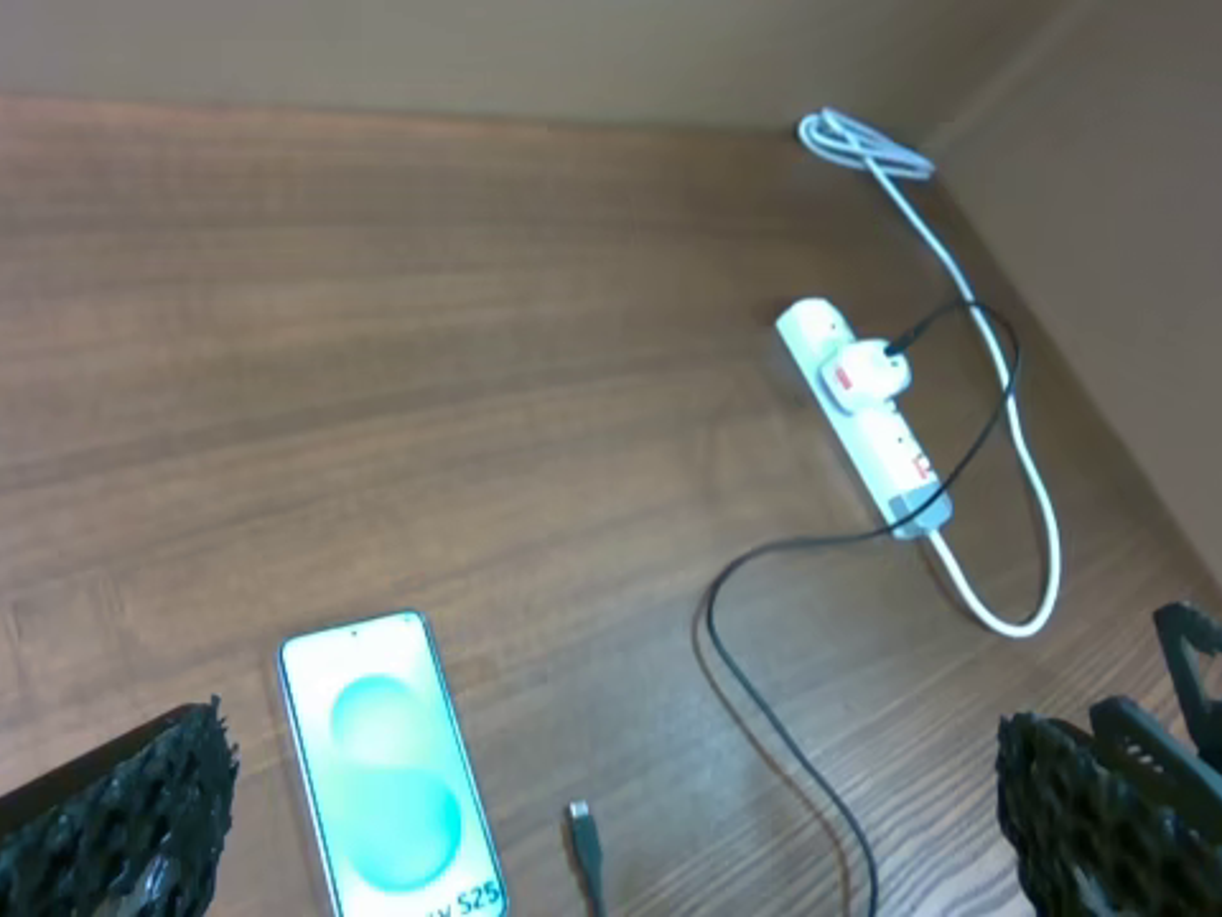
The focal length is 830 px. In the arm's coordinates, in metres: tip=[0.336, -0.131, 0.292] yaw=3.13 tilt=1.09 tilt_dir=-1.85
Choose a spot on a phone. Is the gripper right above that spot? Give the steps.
Phone: at (400, 818)
Where the gripper would land: (271, 915)
Offset right in the picture ≈ 0.045 m
Offset up in the picture ≈ 0.041 m
Picture right, in the arm's axes = (cos(yaw), sin(yaw)) = (cos(3.13), sin(3.13)) = (-1.000, 0.012)
Picture up, in the arm's axes = (-sin(yaw), cos(yaw)) = (-0.012, -1.000)
Move = offset right · picture right + offset up · picture up = 0.045 · (-1.000, 0.012) + 0.041 · (-0.012, -1.000) = (-0.045, -0.040) m
Target = tip + move = (0.336, -0.131) + (-0.045, -0.040) = (0.291, -0.171) m
Distance to move = √((-0.045)² + (-0.040)²) = 0.060 m
Lined up (within 0.02 m)? 0.060 ≥ 0.02, so no
